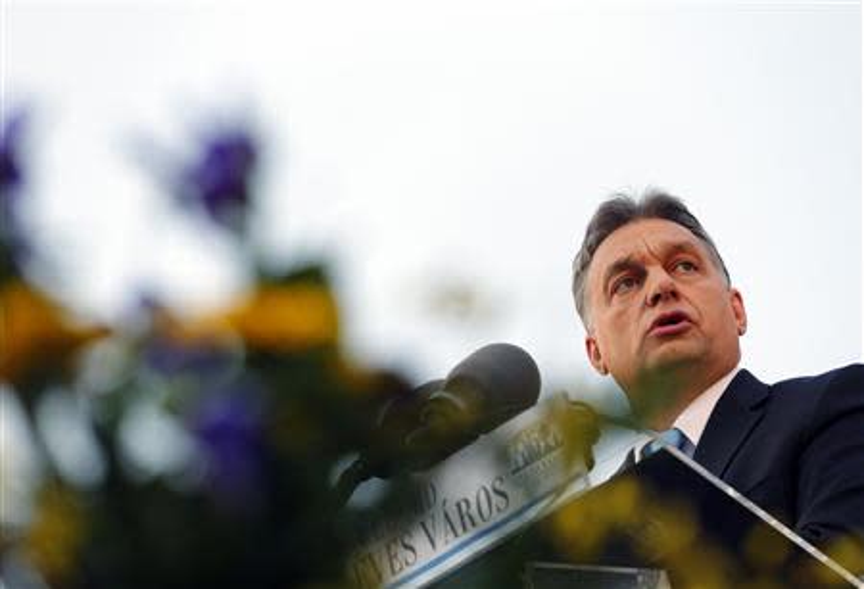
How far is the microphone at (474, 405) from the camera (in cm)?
351.3
